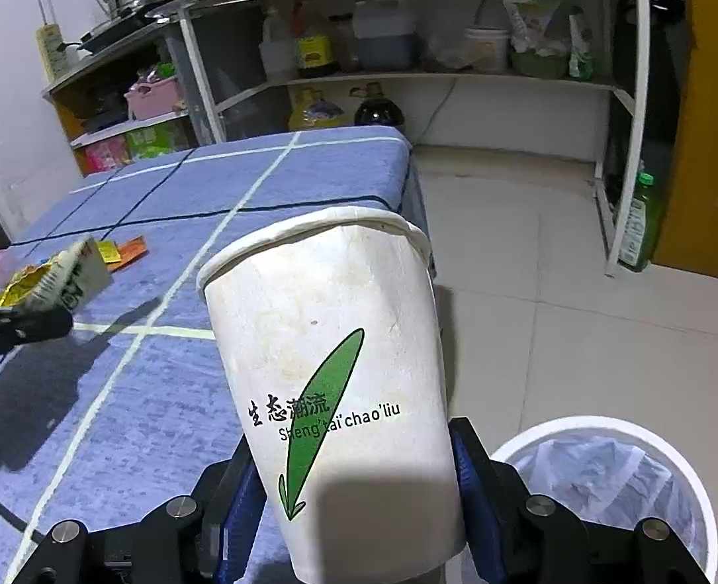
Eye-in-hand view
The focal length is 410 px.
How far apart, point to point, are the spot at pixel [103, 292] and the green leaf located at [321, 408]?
It's about 31.0cm.
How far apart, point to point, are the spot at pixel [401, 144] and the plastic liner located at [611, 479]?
It's about 41.9cm.
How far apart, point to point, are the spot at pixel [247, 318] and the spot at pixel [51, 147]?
It's about 162.4cm.
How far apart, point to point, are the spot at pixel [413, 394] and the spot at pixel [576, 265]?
It's about 94.2cm.
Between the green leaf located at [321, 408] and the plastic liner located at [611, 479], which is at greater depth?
I think the plastic liner.
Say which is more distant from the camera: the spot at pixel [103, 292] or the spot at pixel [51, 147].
My answer is the spot at pixel [51, 147].
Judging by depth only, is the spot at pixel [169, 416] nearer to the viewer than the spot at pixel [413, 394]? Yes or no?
No.
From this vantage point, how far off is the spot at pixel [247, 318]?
It's roughly 8.7cm from the lens.
